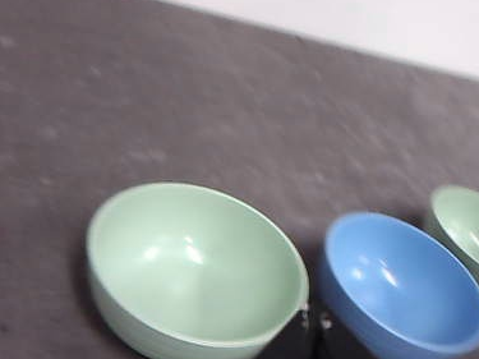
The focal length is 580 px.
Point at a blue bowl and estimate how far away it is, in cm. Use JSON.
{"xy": [391, 282], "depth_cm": 49.2}
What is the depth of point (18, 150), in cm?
43.7
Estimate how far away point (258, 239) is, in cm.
41.7
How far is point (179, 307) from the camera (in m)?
0.39
